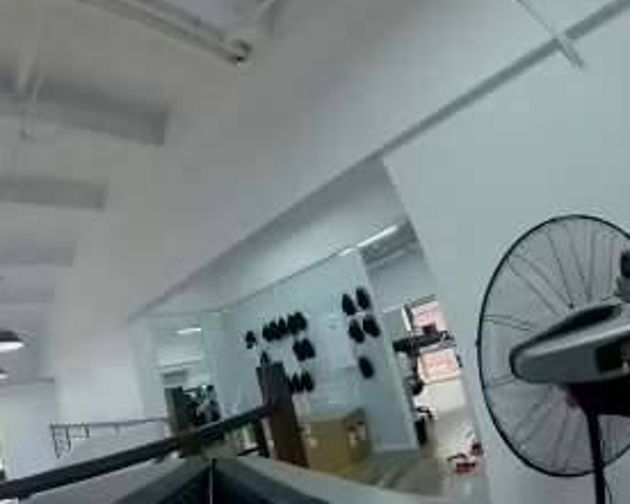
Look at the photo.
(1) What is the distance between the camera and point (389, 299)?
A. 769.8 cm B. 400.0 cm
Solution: A.
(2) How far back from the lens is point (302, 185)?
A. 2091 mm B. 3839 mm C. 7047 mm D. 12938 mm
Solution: A.
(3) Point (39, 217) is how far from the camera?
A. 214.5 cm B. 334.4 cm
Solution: B.
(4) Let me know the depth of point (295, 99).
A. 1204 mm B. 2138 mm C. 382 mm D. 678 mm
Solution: B.
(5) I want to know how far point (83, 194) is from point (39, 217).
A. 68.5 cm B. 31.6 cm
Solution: A.
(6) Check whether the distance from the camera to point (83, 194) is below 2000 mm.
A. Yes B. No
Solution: B.
